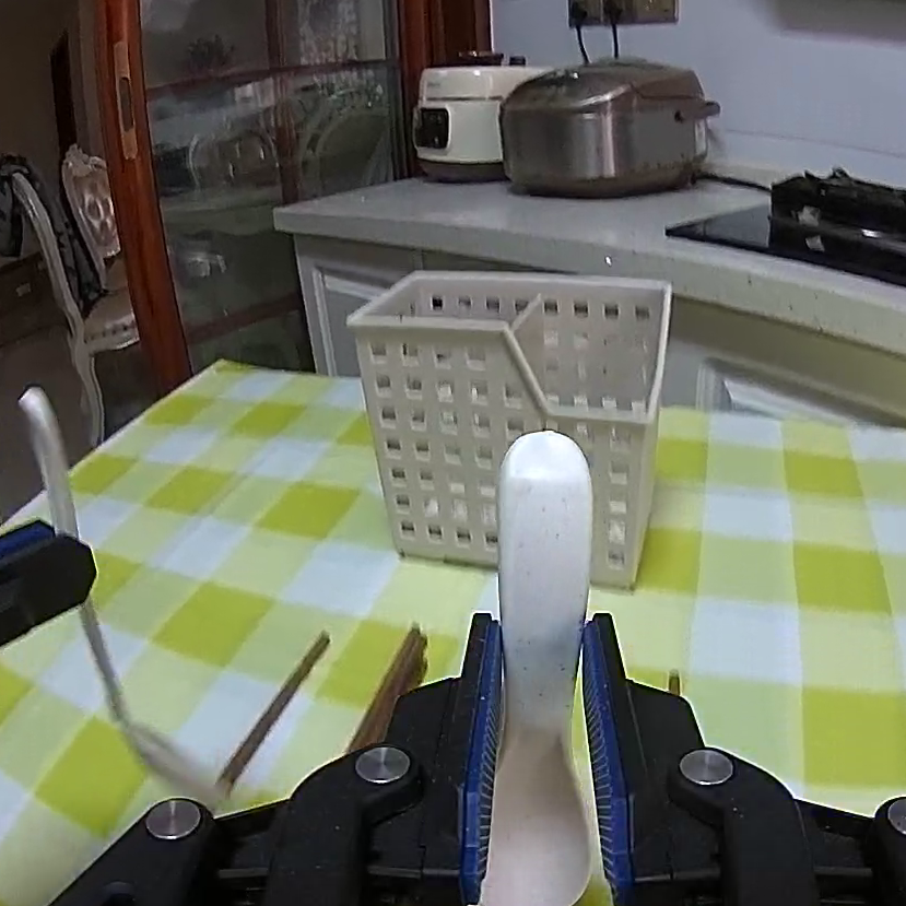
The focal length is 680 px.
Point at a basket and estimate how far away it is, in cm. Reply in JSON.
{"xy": [466, 360], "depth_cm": 31.1}
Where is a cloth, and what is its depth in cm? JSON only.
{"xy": [879, 616], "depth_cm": 33.3}
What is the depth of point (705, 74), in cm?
106.0
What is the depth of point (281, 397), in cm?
60.1
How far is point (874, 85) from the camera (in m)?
0.87
